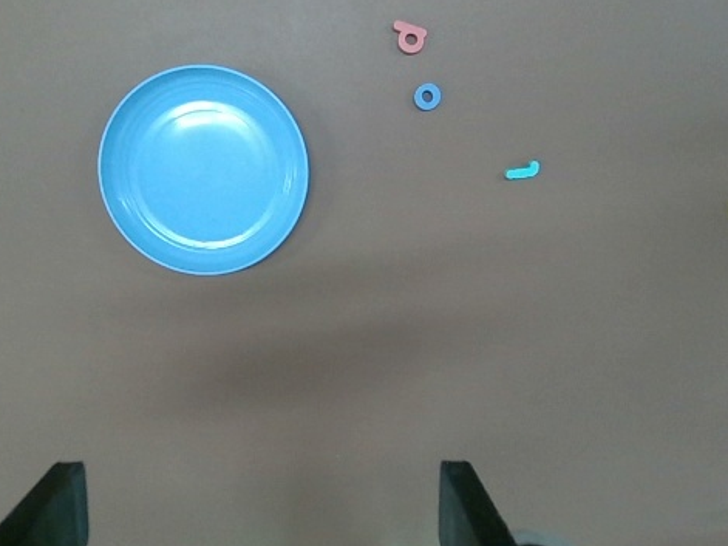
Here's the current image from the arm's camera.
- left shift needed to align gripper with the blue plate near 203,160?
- yes
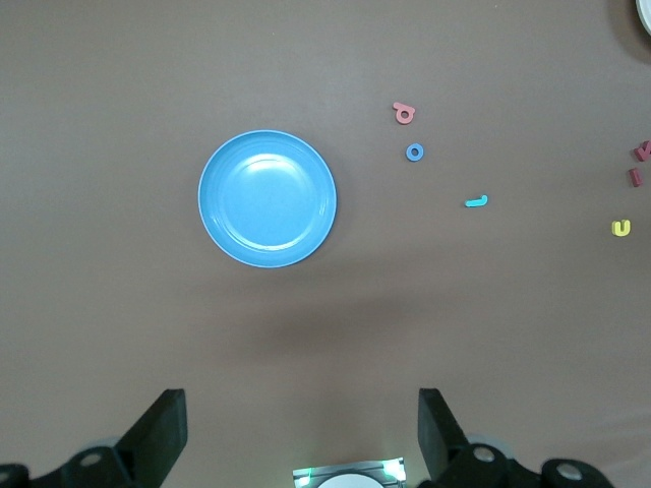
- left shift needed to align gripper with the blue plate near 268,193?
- yes
